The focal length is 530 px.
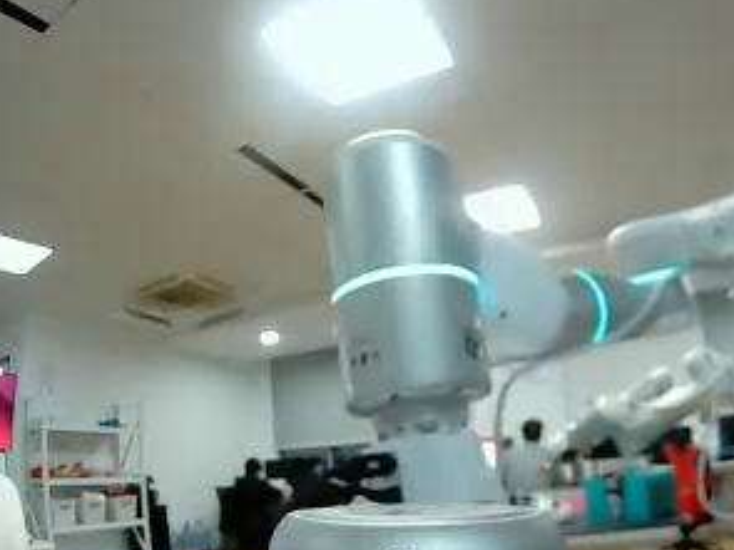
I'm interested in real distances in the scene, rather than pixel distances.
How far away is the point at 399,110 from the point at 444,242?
91.79 inches

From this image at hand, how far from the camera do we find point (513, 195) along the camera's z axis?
3.31 m

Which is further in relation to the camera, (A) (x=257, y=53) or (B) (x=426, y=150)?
(A) (x=257, y=53)

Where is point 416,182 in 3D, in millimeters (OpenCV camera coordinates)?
(31, -61, 345)

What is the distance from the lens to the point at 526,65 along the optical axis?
2.21 metres

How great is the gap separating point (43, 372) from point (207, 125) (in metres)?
3.30

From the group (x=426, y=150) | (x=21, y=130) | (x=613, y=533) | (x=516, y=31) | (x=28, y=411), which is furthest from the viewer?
(x=28, y=411)

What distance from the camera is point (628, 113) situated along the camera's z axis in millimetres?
2440

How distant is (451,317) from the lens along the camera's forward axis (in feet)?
1.03

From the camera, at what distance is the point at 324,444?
5.63 m

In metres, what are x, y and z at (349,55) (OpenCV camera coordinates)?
(-0.092, -0.918, 2.065)

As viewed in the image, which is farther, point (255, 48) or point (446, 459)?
point (255, 48)

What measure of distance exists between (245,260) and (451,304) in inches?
152.57

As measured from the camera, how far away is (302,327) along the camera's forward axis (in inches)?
216.87

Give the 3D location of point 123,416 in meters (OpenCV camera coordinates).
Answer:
(-2.513, 1.299, 4.827)

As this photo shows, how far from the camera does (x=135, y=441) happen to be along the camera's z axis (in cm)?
485.7

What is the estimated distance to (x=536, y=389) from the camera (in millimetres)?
4841

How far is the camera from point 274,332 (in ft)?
18.14

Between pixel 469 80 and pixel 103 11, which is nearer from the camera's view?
pixel 103 11

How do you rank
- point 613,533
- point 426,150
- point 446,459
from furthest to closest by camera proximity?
point 613,533 → point 426,150 → point 446,459

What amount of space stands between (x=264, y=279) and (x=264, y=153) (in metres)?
1.82

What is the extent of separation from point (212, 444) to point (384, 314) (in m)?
5.78

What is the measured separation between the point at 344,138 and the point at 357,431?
3.70m
